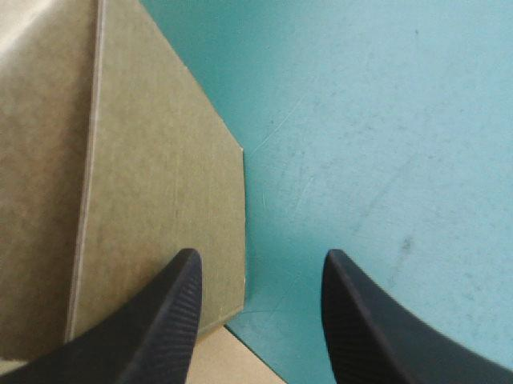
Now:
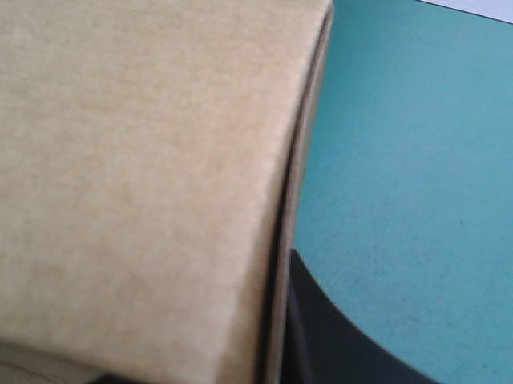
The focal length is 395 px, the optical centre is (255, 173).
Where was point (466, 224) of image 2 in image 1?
[420, 32]
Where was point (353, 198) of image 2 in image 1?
[309, 23]
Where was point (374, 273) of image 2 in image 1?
[332, 95]
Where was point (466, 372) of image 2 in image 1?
[415, 167]
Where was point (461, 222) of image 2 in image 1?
[416, 30]
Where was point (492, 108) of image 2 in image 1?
out of view
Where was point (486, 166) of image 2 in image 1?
out of view
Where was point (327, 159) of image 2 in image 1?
out of view
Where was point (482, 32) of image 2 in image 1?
out of view
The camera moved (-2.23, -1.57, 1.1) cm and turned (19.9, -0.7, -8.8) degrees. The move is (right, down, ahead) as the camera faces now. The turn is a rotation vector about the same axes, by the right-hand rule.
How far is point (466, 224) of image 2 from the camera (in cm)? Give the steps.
Same point in image 1: (420, 32)
Lens distortion: small
Corrected for the turn = (420, 32) rotated by (-19.9, 0.7, 8.8) degrees = (426, 200)
Shift in x = 426 - 466 = -40 px
Pixels from centre = 426 - 255 = 171 px
Depth = (focal length · move right - pixels from centre · move ahead) / shift = (395 · (-2.23) - 171 · 1.1) / (-40) = (-880.85 - 188.1) / (-40) = -1068.95 / (-40) = 26.7 cm
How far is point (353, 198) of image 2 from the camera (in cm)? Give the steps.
Same point in image 1: (309, 23)
Lens distortion: small
Corrected for the turn = (309, 23) rotated by (-19.9, 0.7, 8.8) degrees = (321, 176)
Shift in x = 321 - 353 = -32 px
Pixels from centre = 321 - 255 = 66 px
Depth = (focal length · move right - pixels from centre · move ahead) / shift = (395 · (-2.23) - 66 · 1.1) / (-32) = (-880.85 - 72.6) / (-32) = -953.45 / (-32) = 29.8 cm
